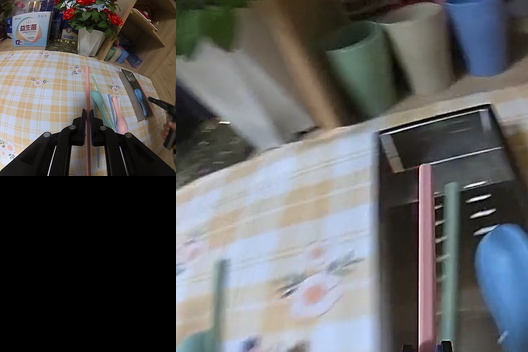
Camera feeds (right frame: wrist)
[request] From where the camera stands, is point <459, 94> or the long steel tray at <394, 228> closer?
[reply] the long steel tray at <394, 228>
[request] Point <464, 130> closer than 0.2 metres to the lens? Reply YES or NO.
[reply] NO
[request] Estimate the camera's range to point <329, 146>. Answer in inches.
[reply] ~15.7 inches
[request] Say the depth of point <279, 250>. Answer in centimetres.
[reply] ~31.1 centimetres
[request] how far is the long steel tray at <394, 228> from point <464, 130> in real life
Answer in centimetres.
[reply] ~11.3 centimetres
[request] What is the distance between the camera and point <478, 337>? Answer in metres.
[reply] ~0.187 metres
